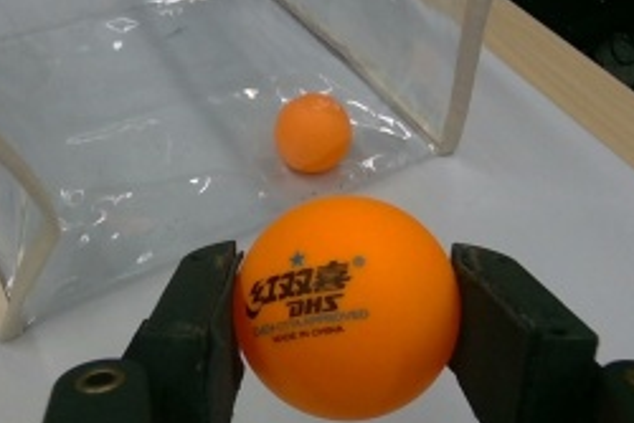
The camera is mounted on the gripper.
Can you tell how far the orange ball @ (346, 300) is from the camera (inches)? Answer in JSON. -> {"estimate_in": 2.7}
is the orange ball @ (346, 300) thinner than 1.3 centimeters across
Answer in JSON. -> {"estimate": false}
